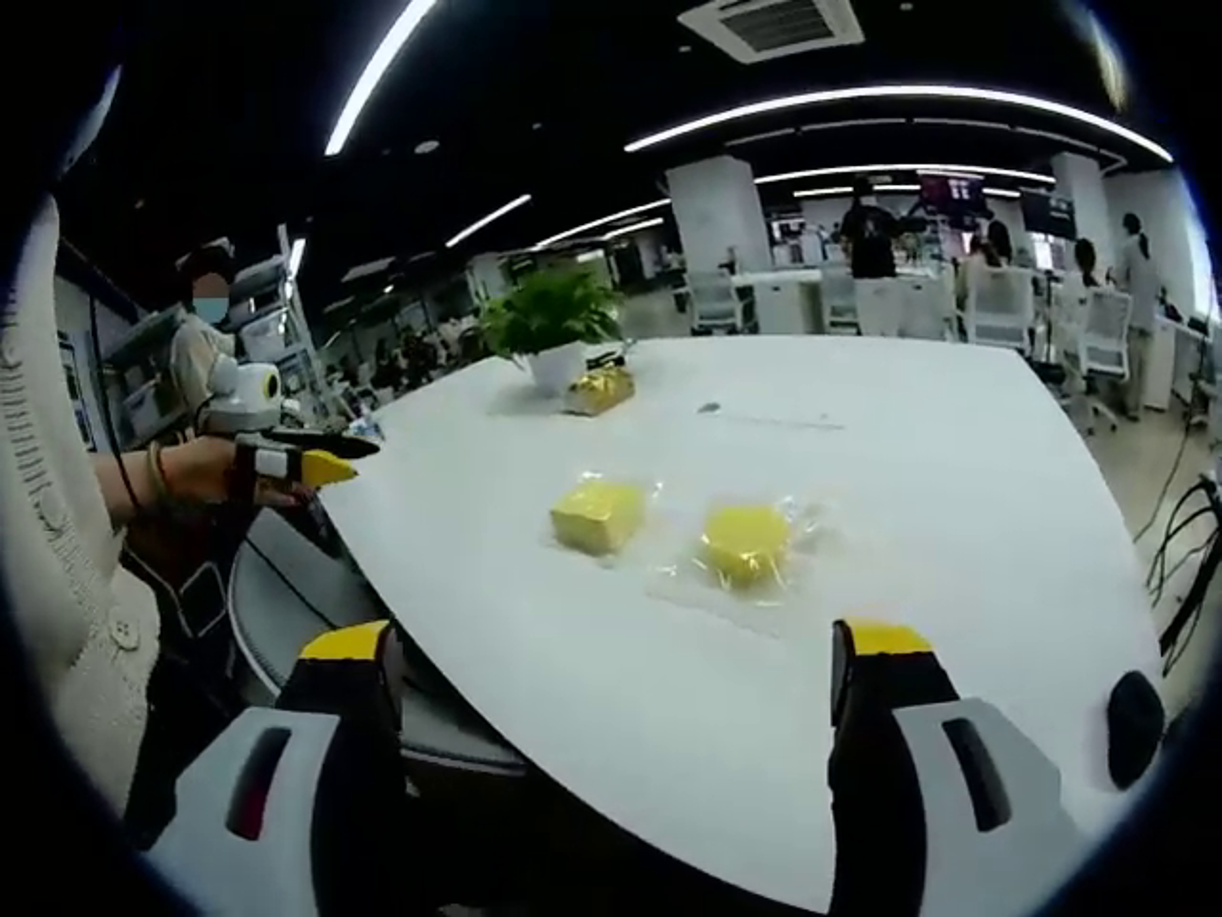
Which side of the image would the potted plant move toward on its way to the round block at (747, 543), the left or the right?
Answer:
right
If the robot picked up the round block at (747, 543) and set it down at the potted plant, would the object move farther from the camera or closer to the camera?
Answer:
farther
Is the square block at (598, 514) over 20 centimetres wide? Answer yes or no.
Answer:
no
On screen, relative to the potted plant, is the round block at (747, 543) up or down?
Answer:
down
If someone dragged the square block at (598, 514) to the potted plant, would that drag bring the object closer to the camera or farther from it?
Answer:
farther
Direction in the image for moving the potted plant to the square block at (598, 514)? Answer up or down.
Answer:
down
